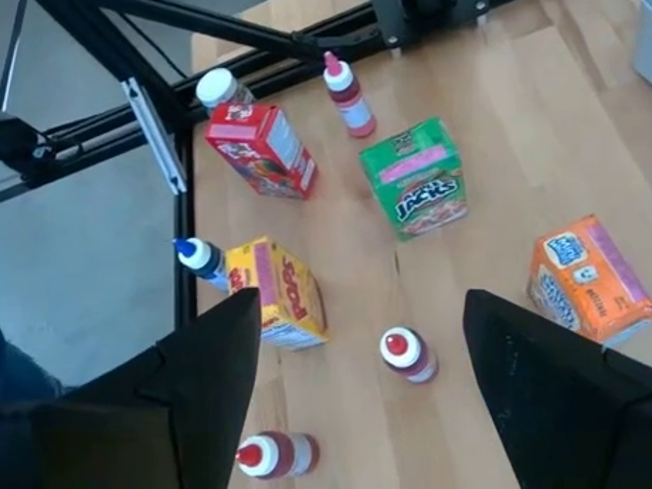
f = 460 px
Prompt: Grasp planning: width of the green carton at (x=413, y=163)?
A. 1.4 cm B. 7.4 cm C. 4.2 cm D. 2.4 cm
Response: B.

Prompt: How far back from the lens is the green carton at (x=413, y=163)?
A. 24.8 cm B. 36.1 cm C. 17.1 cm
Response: B.

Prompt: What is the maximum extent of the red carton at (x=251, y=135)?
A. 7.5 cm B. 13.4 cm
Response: B.

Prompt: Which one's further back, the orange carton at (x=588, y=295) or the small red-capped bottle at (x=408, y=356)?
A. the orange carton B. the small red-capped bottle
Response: B.

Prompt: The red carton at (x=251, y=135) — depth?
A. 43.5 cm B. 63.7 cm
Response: A.

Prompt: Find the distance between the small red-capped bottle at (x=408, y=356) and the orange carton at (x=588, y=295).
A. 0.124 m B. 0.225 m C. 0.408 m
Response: A.

